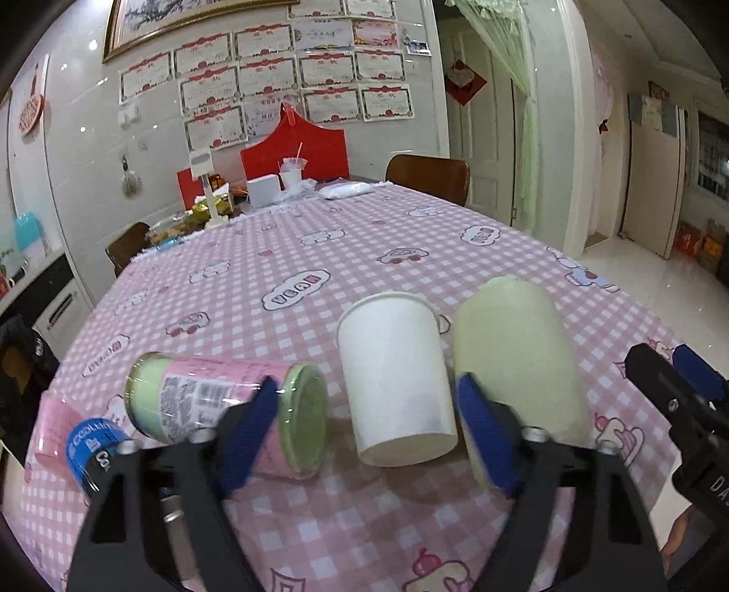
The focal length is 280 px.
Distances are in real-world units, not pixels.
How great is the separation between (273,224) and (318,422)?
0.535 metres

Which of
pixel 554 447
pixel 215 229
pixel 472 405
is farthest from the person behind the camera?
pixel 215 229

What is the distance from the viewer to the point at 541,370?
0.108 m

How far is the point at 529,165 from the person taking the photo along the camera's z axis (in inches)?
64.11

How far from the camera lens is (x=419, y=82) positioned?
110.4 cm

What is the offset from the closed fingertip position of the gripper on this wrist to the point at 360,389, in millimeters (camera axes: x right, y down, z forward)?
(-3, 9, 12)

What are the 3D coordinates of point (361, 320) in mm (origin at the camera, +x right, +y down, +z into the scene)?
(-3, 9, 167)

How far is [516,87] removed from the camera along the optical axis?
1363mm

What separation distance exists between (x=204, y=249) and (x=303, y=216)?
240 millimetres

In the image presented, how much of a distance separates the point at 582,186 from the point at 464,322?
6.865 feet

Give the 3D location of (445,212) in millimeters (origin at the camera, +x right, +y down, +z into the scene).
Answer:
(155, -182, 521)

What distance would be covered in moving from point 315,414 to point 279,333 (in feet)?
0.445

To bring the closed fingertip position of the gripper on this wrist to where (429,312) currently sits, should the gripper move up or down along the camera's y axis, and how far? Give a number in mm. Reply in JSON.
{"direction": "up", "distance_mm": 30}

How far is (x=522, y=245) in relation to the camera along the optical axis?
1.232 feet

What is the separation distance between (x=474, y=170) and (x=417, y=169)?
1498 mm

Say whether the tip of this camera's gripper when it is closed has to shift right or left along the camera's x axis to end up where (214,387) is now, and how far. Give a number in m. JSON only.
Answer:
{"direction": "left", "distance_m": 0.078}

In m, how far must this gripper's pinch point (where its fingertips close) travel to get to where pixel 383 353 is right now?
0.022

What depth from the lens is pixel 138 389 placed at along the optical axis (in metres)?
0.127

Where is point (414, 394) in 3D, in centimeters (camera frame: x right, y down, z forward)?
(2.3, 4.3, 12.9)

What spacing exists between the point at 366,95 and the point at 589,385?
1401mm

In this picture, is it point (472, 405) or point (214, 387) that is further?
point (214, 387)

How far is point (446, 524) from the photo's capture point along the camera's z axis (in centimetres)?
11.2

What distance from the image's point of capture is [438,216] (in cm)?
50.9

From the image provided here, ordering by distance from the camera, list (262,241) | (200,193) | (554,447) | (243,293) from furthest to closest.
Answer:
(200,193), (262,241), (243,293), (554,447)

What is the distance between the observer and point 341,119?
1095mm

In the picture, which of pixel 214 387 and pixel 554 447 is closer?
pixel 554 447

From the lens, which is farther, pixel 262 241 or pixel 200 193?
pixel 200 193
